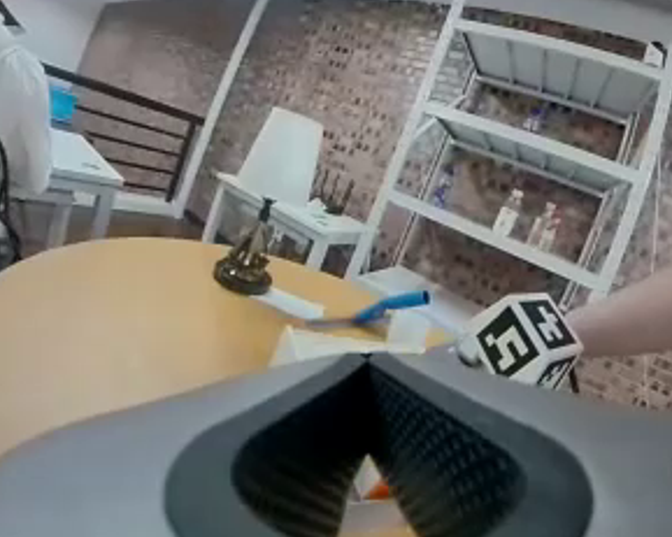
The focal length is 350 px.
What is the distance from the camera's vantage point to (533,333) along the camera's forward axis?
254mm

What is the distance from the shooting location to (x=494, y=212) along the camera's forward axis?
197.0cm

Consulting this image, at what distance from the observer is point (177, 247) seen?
2.109 ft

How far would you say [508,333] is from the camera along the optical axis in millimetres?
267
